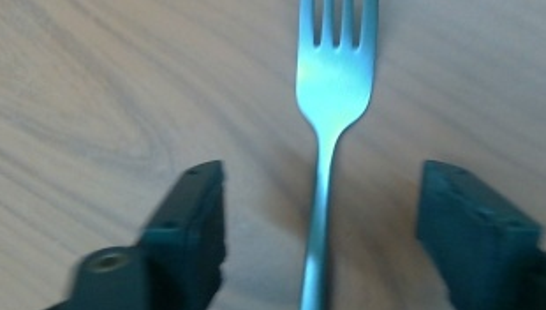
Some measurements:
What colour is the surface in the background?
Greyish brown

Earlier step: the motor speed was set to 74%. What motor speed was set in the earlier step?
The motor speed was set to 74%.

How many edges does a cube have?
Twelve edges

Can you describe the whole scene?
A shiny metal fork lies on a wood-grain surface with its tines pointing toward the top of the picture. Two dark gripper fingers reach in from the lower left and lower right, one on each side of the handle.

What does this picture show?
It shows a fork on a wood-grain surface between the two dark fingers of a gripper.

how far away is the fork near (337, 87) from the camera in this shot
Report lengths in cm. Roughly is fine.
About 12 centimeters.

